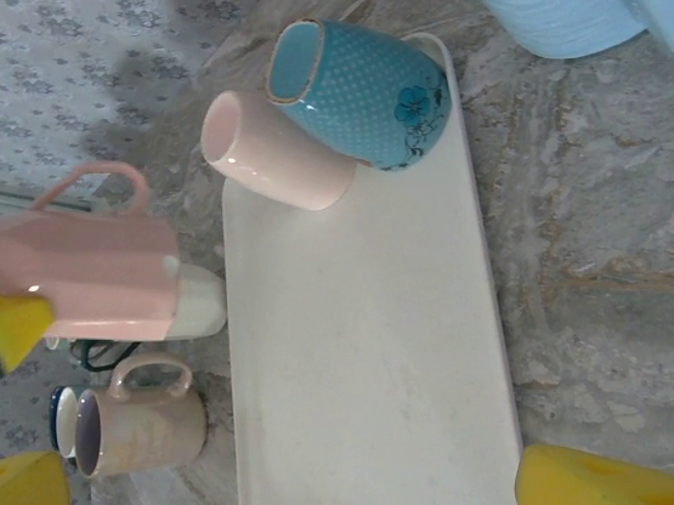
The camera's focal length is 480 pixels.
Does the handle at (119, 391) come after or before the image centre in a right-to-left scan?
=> after
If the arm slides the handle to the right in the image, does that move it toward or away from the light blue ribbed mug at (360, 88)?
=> toward
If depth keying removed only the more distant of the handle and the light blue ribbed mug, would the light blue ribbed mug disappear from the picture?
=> no
